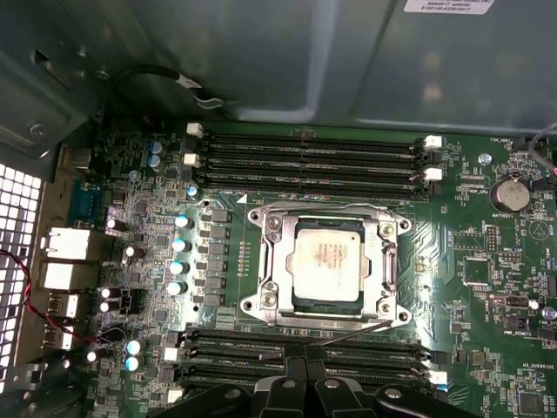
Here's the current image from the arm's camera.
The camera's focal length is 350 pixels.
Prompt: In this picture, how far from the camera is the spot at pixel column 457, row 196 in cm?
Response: 21.9

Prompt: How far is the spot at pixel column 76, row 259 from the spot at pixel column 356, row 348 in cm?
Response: 17.1

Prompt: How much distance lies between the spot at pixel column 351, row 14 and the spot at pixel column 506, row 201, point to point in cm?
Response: 15.5

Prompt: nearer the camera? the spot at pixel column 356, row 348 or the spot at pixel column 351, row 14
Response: spot at pixel column 351, row 14

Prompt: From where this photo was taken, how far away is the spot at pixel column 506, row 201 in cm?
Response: 21.1

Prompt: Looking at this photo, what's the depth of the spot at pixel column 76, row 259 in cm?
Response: 19.7

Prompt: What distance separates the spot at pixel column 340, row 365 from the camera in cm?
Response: 20.1

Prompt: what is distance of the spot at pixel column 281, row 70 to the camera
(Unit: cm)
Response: 18.0

